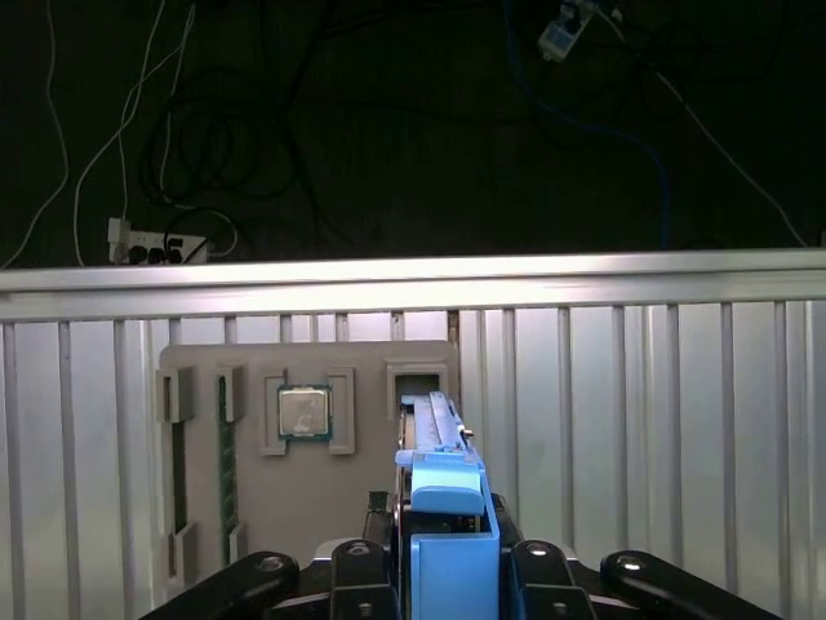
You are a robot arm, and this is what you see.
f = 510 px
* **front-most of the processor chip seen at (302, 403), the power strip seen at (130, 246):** the processor chip
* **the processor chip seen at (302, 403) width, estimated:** 1.3 inches
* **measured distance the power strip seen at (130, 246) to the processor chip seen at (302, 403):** 40.4 inches
